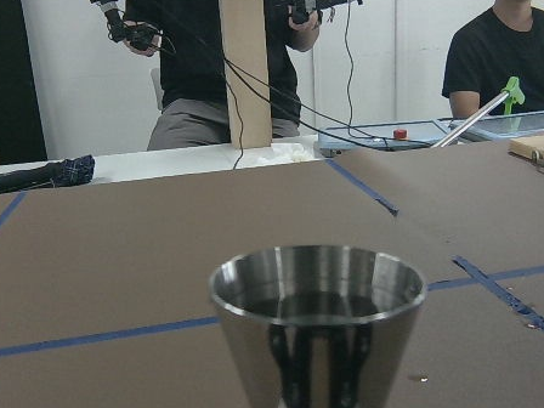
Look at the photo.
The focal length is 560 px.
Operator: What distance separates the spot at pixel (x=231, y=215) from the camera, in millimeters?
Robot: 581 millimeters.
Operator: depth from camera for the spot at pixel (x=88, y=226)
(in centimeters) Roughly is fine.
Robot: 58 centimeters.
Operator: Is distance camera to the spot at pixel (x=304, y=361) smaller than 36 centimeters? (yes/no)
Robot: Yes.
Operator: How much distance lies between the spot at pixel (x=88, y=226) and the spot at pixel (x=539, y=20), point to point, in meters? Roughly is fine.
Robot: 1.85 meters.
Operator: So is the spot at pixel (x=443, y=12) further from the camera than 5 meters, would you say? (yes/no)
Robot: No.
